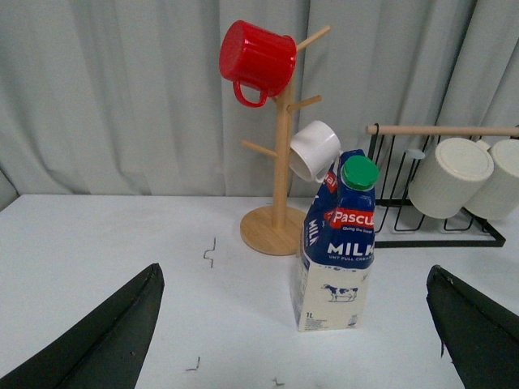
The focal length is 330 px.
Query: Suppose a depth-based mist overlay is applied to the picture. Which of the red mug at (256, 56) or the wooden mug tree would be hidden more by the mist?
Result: the wooden mug tree
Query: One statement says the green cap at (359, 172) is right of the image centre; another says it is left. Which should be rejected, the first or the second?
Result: the second
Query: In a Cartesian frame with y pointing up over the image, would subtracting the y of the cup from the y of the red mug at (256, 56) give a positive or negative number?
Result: positive
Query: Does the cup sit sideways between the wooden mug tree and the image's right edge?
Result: yes
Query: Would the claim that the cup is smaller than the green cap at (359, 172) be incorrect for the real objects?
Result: yes
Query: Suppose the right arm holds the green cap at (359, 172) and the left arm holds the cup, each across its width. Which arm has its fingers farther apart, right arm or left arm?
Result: left arm
